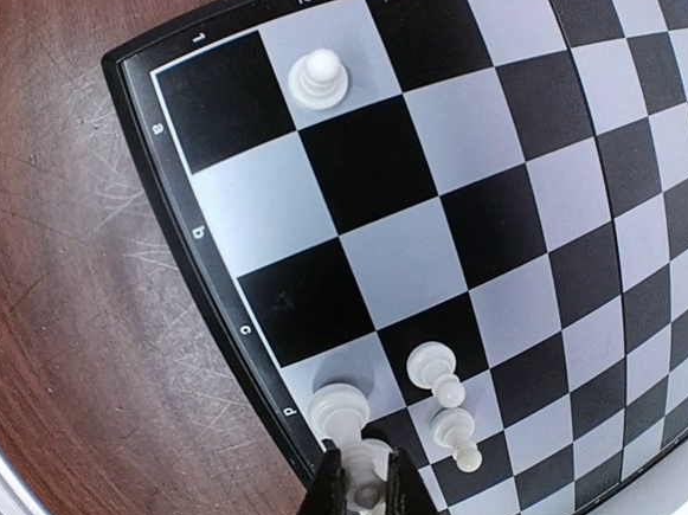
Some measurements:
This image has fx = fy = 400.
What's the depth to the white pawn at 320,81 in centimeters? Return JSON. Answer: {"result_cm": 8.4}
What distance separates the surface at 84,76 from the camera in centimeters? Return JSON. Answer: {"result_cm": 10.6}
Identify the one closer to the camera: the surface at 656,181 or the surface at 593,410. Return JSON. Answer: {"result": "surface at 656,181"}
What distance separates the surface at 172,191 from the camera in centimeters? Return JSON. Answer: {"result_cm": 10.4}
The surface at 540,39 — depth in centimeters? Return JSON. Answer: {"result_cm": 10.7}
